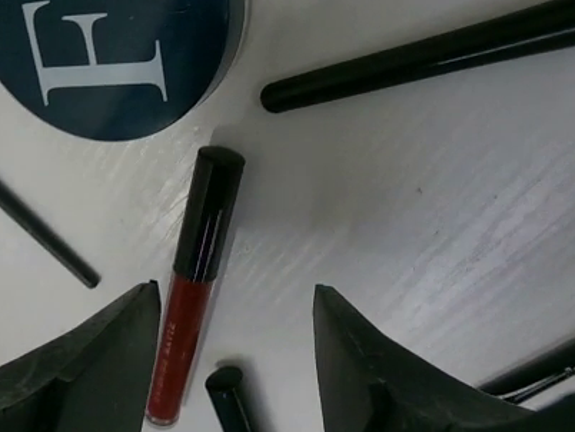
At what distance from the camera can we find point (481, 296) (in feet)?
0.54

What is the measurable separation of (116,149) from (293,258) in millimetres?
62

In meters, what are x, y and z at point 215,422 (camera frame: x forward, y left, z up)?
(0.202, 0.027, -0.076)

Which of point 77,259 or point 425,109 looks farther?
point 77,259

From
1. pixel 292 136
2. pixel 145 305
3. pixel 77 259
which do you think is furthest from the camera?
pixel 77 259

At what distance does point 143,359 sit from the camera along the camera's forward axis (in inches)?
5.11

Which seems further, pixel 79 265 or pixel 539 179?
pixel 79 265

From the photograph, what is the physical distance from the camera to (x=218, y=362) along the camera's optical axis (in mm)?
190

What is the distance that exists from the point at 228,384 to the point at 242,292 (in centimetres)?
3.3

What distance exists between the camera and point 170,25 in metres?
0.12

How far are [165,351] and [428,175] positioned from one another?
0.10 metres

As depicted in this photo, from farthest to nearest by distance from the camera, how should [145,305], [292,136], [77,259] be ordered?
[77,259]
[292,136]
[145,305]

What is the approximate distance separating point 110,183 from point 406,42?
9.4 cm

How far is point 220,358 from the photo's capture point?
7.46 inches

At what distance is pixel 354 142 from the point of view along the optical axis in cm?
15.2

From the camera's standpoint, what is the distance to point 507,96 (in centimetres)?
14.2

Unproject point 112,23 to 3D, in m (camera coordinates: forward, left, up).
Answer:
(0.123, 0.039, 0.043)

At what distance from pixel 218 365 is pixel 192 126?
0.274 ft

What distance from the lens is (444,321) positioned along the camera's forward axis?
0.559ft

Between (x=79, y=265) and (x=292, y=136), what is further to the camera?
(x=79, y=265)

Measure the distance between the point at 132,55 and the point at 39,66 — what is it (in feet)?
0.08

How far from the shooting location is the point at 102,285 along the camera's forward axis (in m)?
0.18

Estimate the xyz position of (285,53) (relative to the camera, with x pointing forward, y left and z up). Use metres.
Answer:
(0.145, 0.001, 0.042)
